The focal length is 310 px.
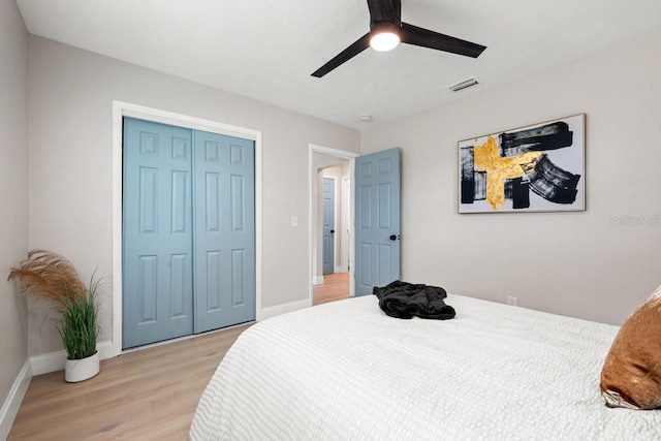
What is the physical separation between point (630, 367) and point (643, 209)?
2.16 metres

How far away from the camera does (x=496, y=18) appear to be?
2035 mm

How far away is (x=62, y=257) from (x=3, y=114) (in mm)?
1096

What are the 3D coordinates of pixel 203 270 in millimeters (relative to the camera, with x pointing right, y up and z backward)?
(-1244, -487, -3059)

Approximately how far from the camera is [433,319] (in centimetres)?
158

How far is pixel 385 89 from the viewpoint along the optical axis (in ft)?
10.2

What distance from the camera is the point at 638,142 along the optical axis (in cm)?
226

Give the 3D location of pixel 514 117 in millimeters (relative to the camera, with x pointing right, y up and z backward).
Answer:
(1726, 967, -2912)

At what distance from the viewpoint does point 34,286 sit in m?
2.02

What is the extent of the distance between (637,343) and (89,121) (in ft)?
10.9

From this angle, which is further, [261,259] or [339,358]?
[261,259]

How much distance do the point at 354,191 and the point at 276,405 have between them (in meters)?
3.56

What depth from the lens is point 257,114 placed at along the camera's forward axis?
340cm

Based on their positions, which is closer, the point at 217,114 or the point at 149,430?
the point at 149,430

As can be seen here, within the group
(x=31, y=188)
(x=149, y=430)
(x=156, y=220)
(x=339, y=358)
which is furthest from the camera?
(x=156, y=220)

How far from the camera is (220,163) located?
317 centimetres

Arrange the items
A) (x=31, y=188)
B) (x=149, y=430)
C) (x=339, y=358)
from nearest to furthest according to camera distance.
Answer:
(x=339, y=358) → (x=149, y=430) → (x=31, y=188)

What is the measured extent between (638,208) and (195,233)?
11.9 feet

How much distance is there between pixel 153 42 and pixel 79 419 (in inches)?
98.8

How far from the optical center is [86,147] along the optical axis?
2.42 m

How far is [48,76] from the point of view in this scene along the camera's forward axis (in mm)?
2279

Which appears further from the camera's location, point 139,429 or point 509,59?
point 509,59

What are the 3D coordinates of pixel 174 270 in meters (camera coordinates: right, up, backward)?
(-1.46, -0.46, -2.90)
